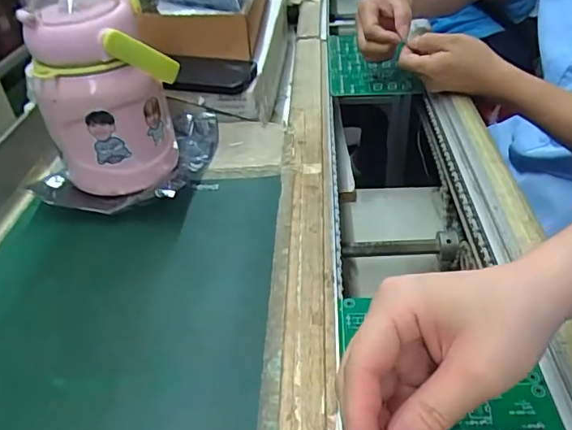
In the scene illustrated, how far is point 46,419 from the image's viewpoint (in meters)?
0.30

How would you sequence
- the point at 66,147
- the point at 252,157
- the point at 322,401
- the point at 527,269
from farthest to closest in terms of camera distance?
the point at 252,157
the point at 66,147
the point at 322,401
the point at 527,269

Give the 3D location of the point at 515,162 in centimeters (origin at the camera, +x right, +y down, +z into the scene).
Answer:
(36.2, -8.3, 76.5)

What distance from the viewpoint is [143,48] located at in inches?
16.80

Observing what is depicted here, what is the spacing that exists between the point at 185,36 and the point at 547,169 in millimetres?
521

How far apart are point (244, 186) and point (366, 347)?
286 millimetres

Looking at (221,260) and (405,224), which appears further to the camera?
(405,224)

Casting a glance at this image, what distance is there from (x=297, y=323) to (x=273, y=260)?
0.209ft

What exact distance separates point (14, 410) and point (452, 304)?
0.26 meters

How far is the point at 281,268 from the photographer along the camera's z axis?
0.38 meters

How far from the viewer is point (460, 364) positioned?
207 mm

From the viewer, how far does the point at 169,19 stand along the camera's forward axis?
1.941 ft

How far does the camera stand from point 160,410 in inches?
11.91

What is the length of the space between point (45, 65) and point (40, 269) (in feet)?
0.52

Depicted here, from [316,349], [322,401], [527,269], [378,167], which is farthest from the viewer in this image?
[378,167]

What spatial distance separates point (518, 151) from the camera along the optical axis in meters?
0.75

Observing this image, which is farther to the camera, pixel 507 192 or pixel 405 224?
pixel 405 224

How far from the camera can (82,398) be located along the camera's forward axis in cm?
31.3

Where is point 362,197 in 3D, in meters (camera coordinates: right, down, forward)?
(0.097, -0.021, 0.631)

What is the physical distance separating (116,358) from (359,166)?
1.43m

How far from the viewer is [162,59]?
448 mm

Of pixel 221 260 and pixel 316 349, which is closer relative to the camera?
pixel 316 349

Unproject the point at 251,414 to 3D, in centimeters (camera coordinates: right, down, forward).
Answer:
(-1.9, 11.5, 29.0)
